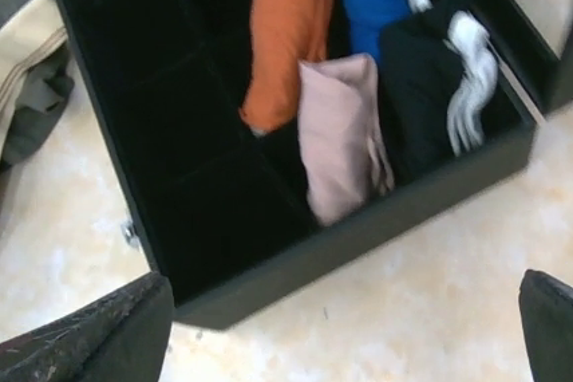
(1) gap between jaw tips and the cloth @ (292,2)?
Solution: Something like 10.8 inches.
